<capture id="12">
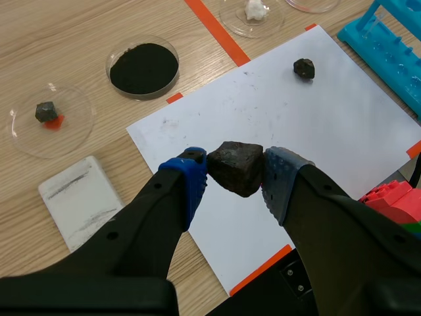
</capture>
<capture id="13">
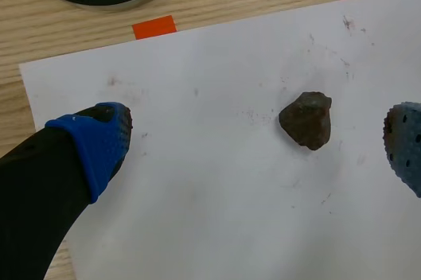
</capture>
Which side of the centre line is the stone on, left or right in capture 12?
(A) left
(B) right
(A) left

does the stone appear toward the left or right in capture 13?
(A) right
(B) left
(A) right

